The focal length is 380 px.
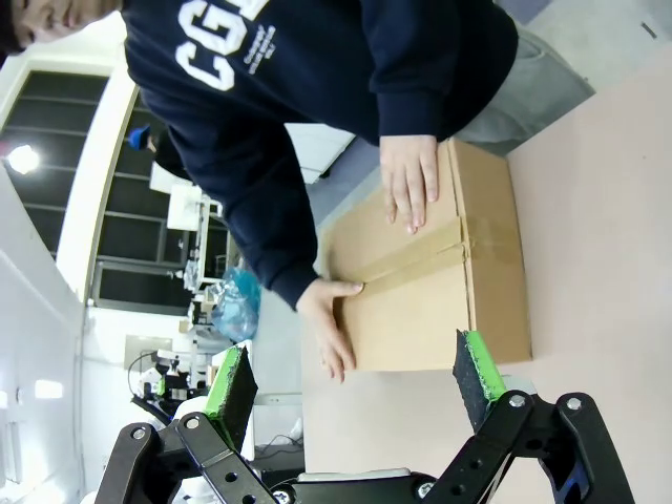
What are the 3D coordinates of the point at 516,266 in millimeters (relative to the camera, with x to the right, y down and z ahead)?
(217, 3, 411)

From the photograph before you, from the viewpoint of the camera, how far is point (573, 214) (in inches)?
13.93

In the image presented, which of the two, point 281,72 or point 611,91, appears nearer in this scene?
point 611,91

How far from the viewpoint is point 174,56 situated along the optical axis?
46.4 cm

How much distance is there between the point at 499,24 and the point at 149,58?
21.29 inches

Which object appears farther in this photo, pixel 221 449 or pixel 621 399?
pixel 621 399

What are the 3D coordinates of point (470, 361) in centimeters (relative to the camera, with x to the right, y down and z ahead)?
(4.9, 3.4, 12.3)

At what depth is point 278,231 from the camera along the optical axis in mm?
648

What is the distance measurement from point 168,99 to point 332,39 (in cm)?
27.7

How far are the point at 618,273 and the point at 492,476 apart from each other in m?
0.33

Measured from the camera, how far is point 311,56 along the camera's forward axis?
0.45m

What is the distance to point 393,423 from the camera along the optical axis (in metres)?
0.65

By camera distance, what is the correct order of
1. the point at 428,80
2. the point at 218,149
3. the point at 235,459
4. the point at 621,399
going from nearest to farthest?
the point at 235,459
the point at 621,399
the point at 428,80
the point at 218,149

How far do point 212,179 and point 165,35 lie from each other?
257 millimetres

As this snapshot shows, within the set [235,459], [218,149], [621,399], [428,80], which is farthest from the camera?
[218,149]

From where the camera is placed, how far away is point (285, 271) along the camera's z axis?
65.4 cm

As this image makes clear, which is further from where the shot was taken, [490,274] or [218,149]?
[218,149]

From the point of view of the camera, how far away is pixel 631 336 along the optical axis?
271 mm

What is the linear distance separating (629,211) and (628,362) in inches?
5.63

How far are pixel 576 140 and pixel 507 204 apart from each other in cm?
11.9

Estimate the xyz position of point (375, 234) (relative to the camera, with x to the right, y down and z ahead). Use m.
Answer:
(0.066, -0.042, 0.553)

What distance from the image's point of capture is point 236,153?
0.60m

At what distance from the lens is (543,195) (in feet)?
1.31
